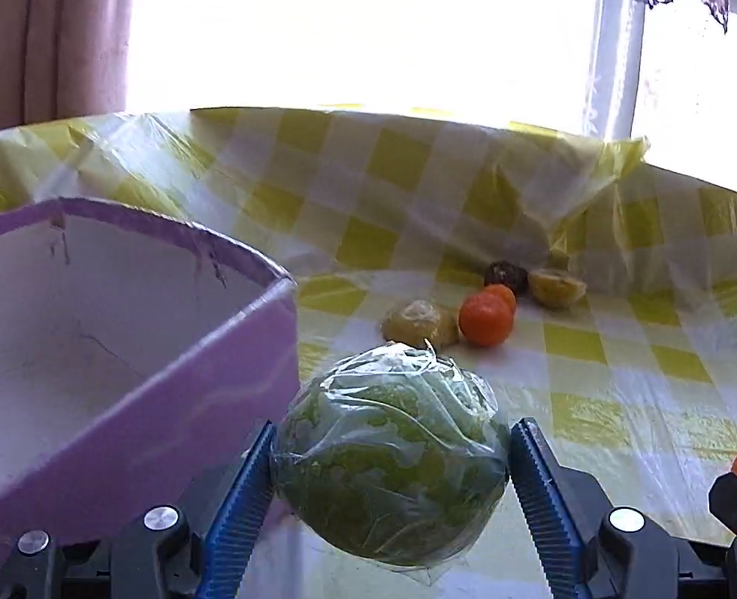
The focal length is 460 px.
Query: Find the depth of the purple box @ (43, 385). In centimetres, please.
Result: Roughly 27.0 cm
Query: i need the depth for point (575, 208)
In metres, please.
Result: Roughly 0.441 m
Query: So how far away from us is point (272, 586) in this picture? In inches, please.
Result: Roughly 6.8 in
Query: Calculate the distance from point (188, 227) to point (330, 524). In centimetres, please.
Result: Roughly 18.6 cm
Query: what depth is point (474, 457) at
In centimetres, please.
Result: Roughly 9.3 cm
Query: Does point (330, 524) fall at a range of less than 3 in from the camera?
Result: No
